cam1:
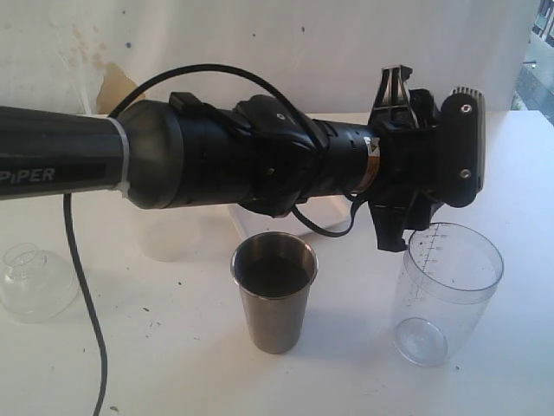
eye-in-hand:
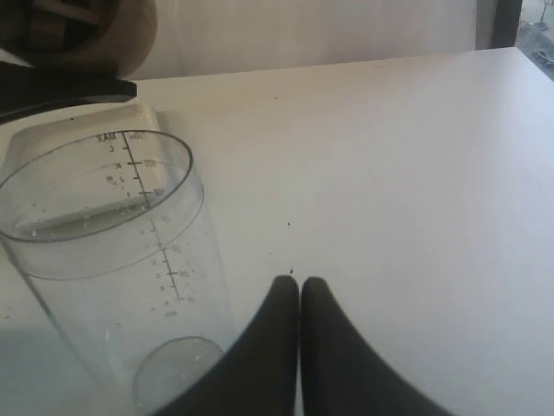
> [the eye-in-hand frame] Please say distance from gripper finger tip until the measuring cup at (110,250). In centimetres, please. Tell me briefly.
Something like 11.0 cm.
